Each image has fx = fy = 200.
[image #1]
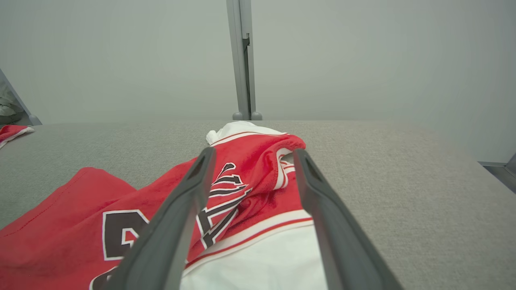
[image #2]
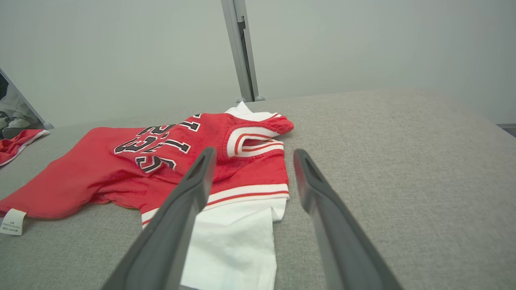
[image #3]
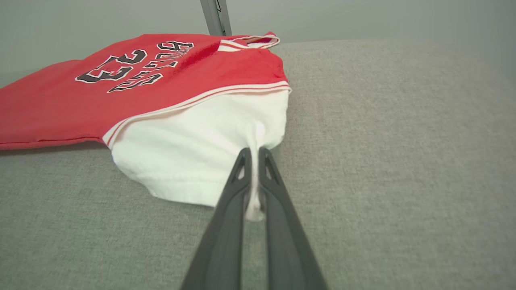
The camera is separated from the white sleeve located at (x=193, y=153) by 14.1 centimetres.
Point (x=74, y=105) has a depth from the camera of 19.3 centimetres.
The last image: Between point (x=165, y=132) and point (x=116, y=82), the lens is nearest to point (x=165, y=132).
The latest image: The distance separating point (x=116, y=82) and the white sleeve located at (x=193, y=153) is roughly 14.9 centimetres.
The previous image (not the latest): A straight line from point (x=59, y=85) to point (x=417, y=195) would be 115.8 centimetres long.
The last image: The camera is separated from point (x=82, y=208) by 14.4 centimetres.
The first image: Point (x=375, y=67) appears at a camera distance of 57.6 centimetres.
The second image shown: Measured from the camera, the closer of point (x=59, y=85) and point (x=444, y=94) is point (x=444, y=94).
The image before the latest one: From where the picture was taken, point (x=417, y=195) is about 19.6 centimetres away.
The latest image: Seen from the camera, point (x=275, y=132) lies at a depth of 13.9 centimetres.
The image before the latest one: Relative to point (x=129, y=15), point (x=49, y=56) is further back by 10.4 centimetres.
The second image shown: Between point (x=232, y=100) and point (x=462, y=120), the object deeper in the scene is point (x=232, y=100).
